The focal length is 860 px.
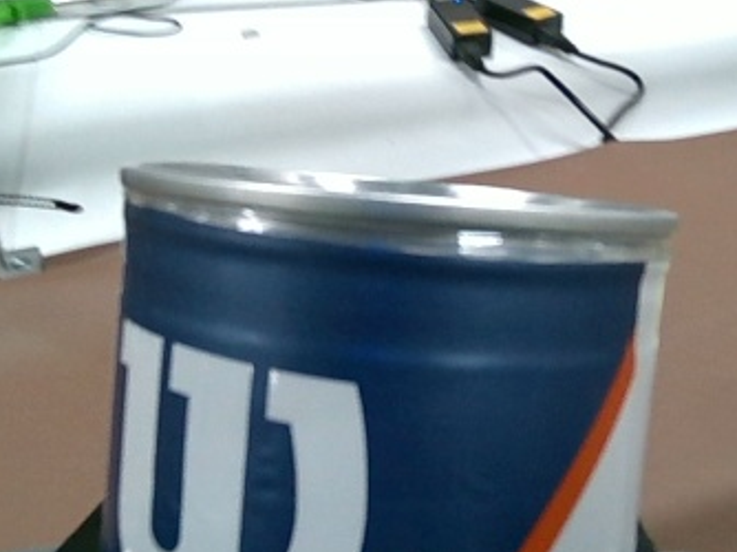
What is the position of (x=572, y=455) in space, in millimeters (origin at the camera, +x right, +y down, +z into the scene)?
(23, 20, 97)

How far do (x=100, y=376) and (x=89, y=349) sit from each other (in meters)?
0.02

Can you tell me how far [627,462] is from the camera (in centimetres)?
10.3

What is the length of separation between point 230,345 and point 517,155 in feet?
2.07

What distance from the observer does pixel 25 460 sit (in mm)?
452

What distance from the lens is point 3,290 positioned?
53.9 centimetres

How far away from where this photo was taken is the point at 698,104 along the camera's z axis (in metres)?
0.76

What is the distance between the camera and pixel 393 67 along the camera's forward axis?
84.5 centimetres

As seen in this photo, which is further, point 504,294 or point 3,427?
point 3,427

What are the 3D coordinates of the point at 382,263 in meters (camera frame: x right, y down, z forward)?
(0.002, -0.001, 0.089)

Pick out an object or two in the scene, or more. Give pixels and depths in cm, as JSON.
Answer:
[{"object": "white desk", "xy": [378, 40], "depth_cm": 90.4}]

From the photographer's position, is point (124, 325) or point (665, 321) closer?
point (124, 325)

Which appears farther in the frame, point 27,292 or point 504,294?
point 27,292

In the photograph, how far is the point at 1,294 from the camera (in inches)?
21.16

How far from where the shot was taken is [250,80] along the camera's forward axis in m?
0.83

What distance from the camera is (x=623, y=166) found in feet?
2.18

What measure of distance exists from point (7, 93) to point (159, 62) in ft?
0.48

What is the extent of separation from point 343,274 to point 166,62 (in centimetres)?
83.5
